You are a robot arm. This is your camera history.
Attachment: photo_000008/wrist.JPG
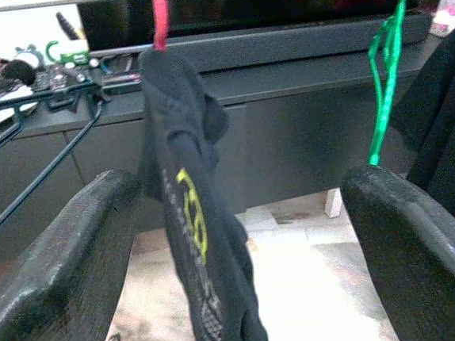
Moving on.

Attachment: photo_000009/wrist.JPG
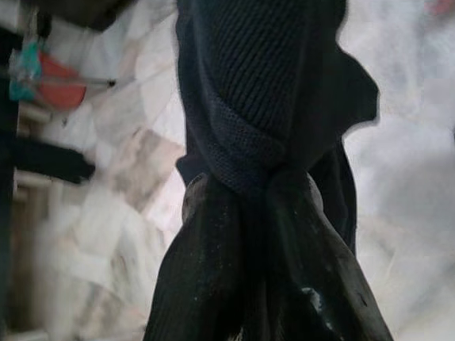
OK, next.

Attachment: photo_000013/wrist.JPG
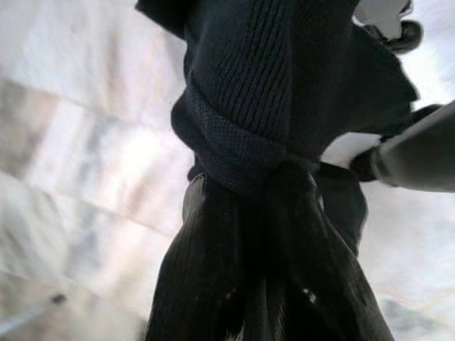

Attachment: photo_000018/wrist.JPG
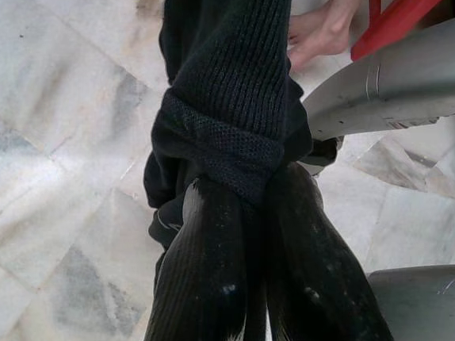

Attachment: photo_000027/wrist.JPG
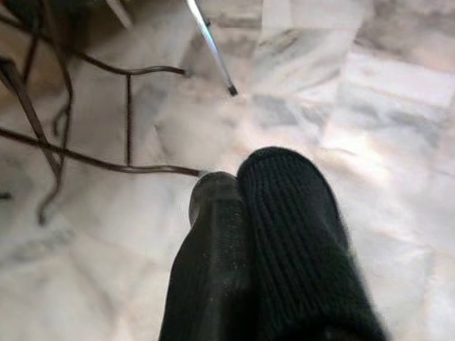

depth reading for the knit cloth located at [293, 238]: 6 cm
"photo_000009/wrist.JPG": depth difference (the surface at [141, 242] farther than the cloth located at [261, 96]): 111 cm
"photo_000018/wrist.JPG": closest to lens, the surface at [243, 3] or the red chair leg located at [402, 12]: the surface at [243, 3]
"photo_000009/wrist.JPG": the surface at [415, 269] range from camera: 72 cm
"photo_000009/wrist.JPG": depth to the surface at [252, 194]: 7 cm
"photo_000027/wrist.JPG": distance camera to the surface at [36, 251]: 98 cm
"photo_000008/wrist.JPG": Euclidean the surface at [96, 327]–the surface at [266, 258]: 98 cm
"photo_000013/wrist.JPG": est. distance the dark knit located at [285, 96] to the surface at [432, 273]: 77 cm
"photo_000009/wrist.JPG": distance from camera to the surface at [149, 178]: 121 cm
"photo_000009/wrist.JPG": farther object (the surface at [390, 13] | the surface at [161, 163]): the surface at [161, 163]
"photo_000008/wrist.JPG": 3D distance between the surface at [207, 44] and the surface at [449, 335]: 77 cm
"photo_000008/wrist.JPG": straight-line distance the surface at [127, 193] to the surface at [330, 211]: 112 cm
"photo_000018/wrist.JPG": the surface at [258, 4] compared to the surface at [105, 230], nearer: the surface at [258, 4]
